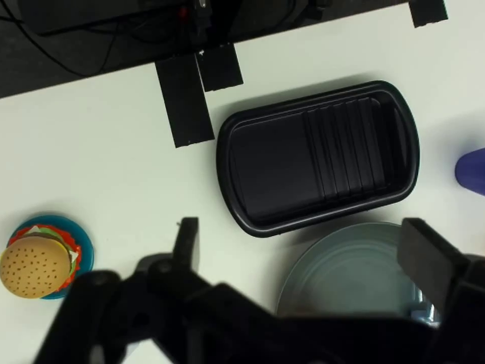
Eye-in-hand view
A vertical line starts at the photo's centre and slides sideways. To reach a side edge without ever crossing the grey tray at pixel (346, 272), which way should it slide, left or right? Answer in JSON.
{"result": "left"}
Which half of the picture (left or right) would you mask so that the part of the grey tray at pixel (346, 272) stays visible? Answer in JSON.
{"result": "left"}
